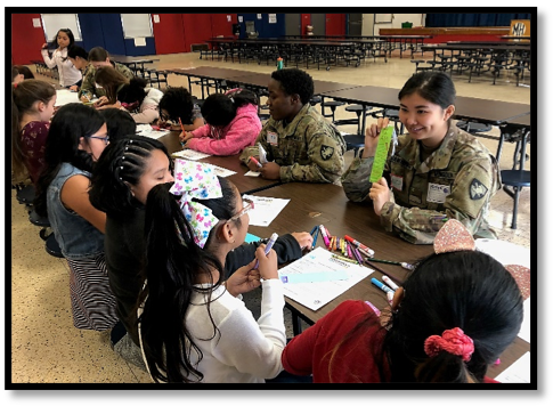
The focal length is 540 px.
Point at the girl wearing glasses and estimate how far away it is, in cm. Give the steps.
Position in the image: (78, 210)
Edge pixels: (66, 105), (91, 329)
Span in pixels = sqrt((91 - 66)**2 + (329 - 105)**2) = 225 px
True span ~ 80.5 cm
Distance = focal length * true span / span in pixels = 540 * 80.5 / 225 = 193.2 cm
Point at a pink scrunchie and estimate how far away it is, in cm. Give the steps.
Position in the image: (450, 343)
Edge pixels: (424, 343), (473, 344)
Span in pixels = sqrt((473 - 424)**2 + (344 - 343)**2) = 49 px
True span ~ 8.7 cm
Distance = focal length * true span / span in pixels = 540 * 8.7 / 49 = 95.9 cm
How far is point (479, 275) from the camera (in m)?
1.00
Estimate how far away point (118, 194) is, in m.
1.52
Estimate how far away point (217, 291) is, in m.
1.26
